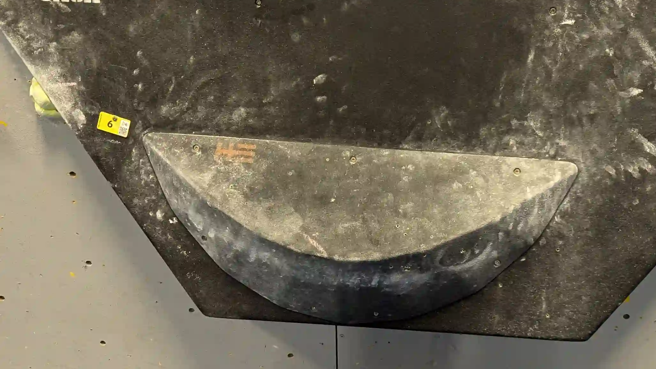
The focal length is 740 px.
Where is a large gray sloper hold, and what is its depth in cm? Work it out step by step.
Location: (355, 220)
Endpoints: (169, 202), (540, 231)
Span in the image = √((540 - 169)² + (231 - 202)²) = 372 px
Real span ≈ 54.9 cm
Depth = focal length · real span / span in the image = 740 · 54.9 / 372 = 109.2 cm
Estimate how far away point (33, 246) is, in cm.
132.9
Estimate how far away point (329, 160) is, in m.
1.117
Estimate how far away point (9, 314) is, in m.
1.383
